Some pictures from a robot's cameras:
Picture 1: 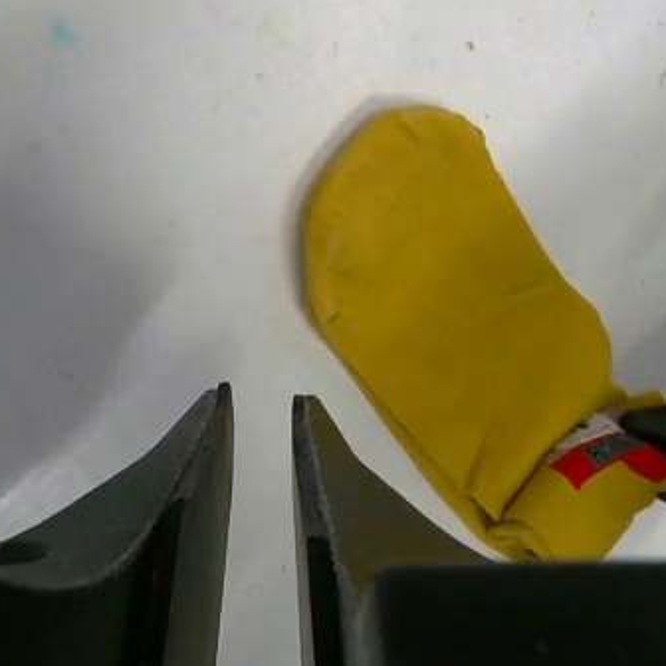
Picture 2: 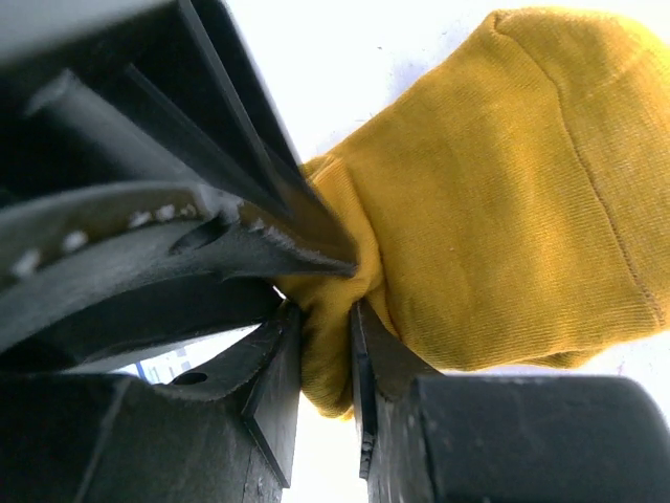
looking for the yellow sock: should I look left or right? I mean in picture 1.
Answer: Right.
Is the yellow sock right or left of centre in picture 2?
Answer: Right.
